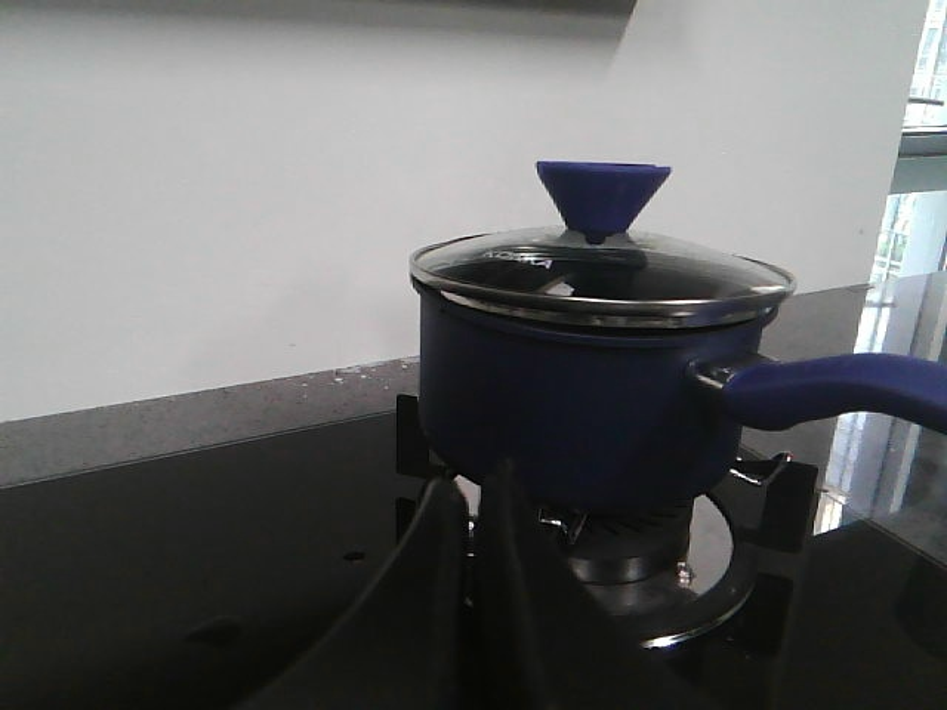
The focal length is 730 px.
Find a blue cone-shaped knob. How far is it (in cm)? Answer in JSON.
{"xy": [600, 198], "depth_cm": 31.5}
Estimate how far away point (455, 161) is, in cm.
58.5
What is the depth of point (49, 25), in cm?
44.0
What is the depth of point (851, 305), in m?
0.784
